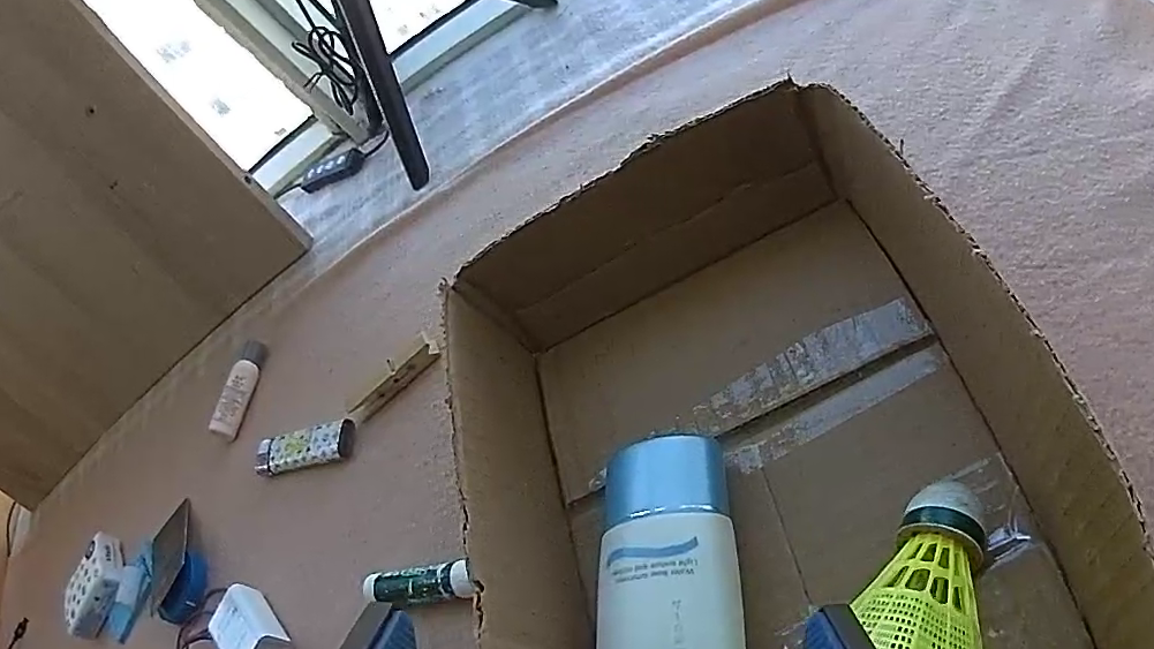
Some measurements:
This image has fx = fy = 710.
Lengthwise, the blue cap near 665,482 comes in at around 4.0 centimetres.
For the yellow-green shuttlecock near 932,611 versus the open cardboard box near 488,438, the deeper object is the open cardboard box.
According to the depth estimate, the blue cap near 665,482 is 22.7 centimetres from the camera.
